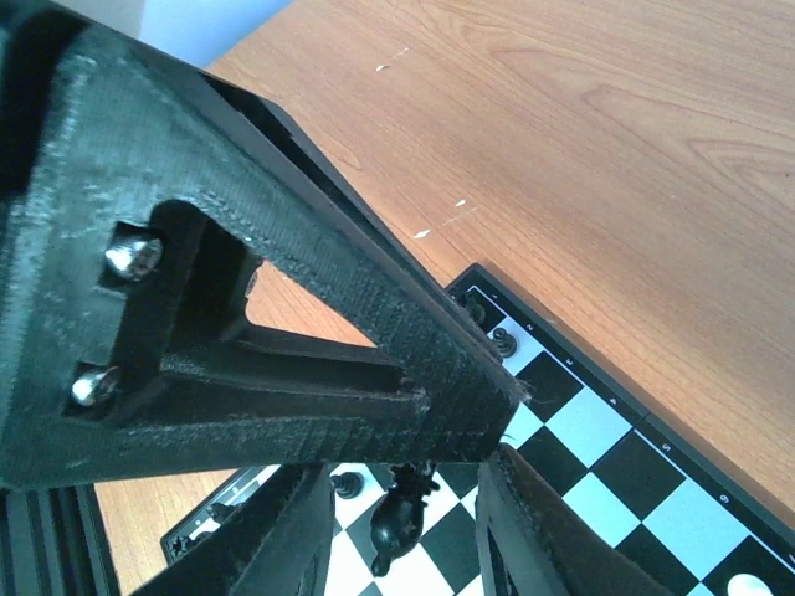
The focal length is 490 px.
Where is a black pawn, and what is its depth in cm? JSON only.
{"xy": [506, 340], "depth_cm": 29.6}
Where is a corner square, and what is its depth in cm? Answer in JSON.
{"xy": [550, 384], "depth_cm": 28.0}
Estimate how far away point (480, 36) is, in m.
0.463
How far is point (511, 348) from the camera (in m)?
0.294
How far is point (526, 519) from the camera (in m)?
0.065
